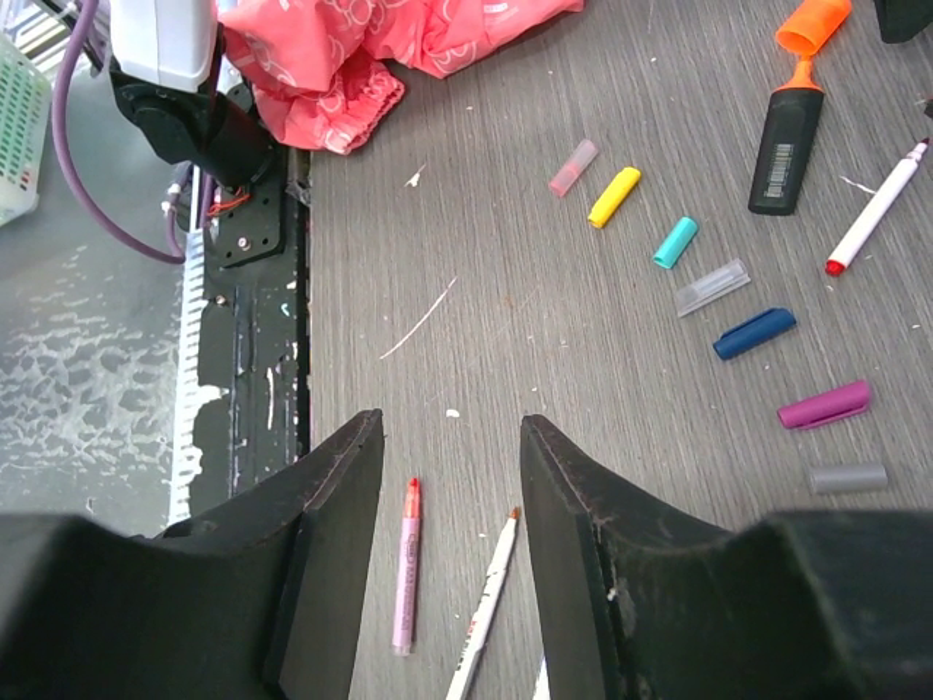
<question>Fingertips to the white pen at pixel (872, 212), what's the distance? In cm, please. Just the number.</question>
<answer>28.7</answer>
<question>Straight-line distance, gripper fingertips to the blue cap at pixel (768, 324)? In cm, please. Just the number.</question>
<answer>23.2</answer>
<question>What's the approach-axis offset to the magenta cap at pixel (850, 400) from the fingertips? In cm, please. Just the number.</question>
<answer>8.1</answer>
<question>Would you say the magenta cap at pixel (850, 400) is left or right of the gripper?</question>
<answer>right</answer>
